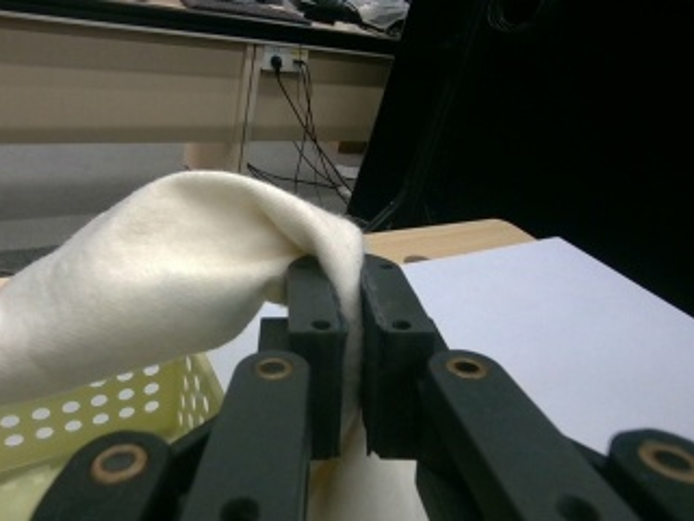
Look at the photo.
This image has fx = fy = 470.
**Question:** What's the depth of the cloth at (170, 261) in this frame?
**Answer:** 4.4 inches

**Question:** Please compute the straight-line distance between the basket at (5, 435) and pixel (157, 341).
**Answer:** 7.9 inches

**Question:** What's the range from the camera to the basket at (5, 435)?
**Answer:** 9.3 inches

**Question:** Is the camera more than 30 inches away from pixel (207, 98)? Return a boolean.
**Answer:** True

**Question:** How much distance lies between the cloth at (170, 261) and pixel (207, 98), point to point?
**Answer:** 65.1 inches

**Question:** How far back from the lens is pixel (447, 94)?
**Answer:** 56.9 inches

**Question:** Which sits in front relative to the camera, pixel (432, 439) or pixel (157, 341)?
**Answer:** Pixel (432, 439)

